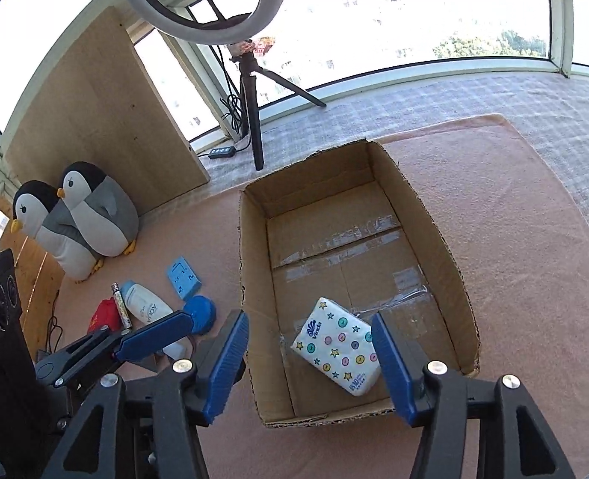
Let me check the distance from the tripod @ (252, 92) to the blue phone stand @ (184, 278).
Estimated: 30.2 cm.

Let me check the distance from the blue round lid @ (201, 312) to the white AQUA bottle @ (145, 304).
Estimated: 10.4 cm.

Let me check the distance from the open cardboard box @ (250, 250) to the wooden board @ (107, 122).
Estimated: 40.0 cm.

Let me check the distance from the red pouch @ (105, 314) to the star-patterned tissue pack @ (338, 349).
Estimated: 37.3 cm.

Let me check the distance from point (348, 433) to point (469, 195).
Estimated: 28.4 cm.

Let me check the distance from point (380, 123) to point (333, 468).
Estimated: 47.0 cm.

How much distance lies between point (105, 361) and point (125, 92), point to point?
They're about 42.9 cm apart.

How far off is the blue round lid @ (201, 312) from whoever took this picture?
Looks like 29.8 cm.

